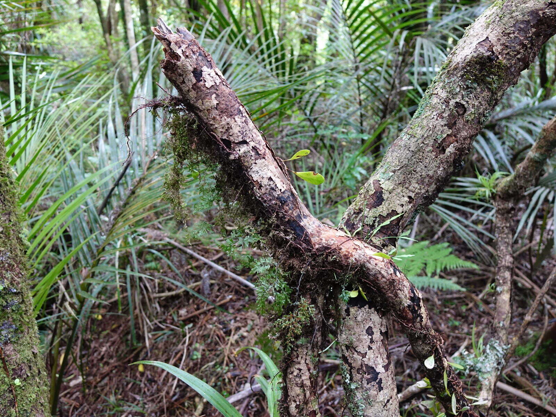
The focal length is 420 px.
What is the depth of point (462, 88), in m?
0.78
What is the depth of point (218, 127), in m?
0.69
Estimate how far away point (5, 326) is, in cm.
80.2
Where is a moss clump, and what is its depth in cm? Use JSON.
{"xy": [186, 162], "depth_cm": 77.3}
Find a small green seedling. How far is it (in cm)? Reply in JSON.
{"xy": [305, 173], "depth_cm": 78.2}
